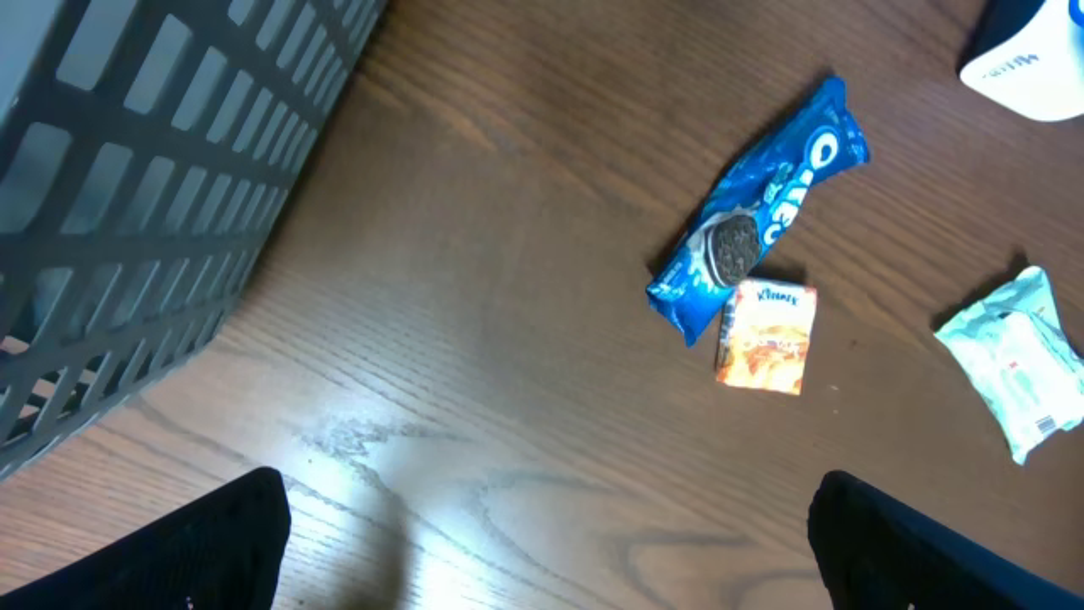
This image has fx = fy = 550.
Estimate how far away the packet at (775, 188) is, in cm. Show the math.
True size ≈ 17.8 cm
Endpoints: (658, 311), (848, 113)
Size in the image = √((848 − 658)² + (311 − 113)²) = 274 px
Depth = focal length × true size ÷ size in the image = 550 × 17.8 ÷ 274 = 35.7 cm
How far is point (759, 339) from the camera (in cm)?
35.9
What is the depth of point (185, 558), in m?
0.073
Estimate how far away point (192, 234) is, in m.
0.223
